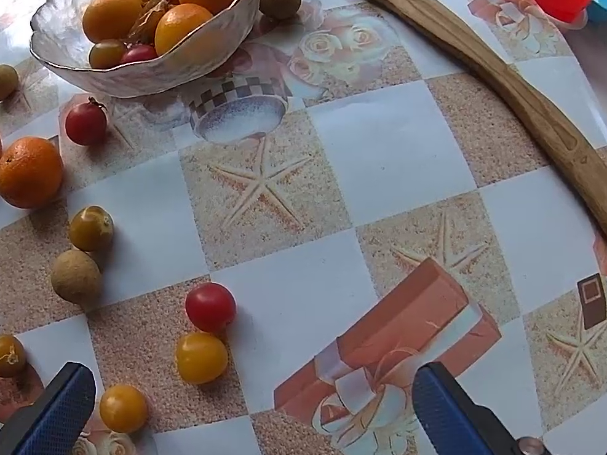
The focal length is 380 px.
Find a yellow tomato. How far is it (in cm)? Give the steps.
Position in the image: (201, 353)
Edges: (176, 361), (227, 353)
Size in pixels = √((227 − 176)² + (361 − 353)²) = 52 px
Actual size ≈ 2.1 cm
Depth = focal length × actual size / size in pixels = 380 × 2.1 / 52 = 15.3 cm
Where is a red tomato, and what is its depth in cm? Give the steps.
Position in the image: (211, 306)
Edges: (194, 287), (225, 326)
Size in pixels = √((225 − 194)² + (326 − 287)²) = 50 px
Actual size ≈ 2.0 cm
Depth = focal length × actual size / size in pixels = 380 × 2.0 / 50 = 15.2 cm
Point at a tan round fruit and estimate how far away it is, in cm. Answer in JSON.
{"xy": [0, 81], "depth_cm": 18.8}
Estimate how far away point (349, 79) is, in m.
0.170
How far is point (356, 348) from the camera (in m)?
0.150
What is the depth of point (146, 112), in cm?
18.3
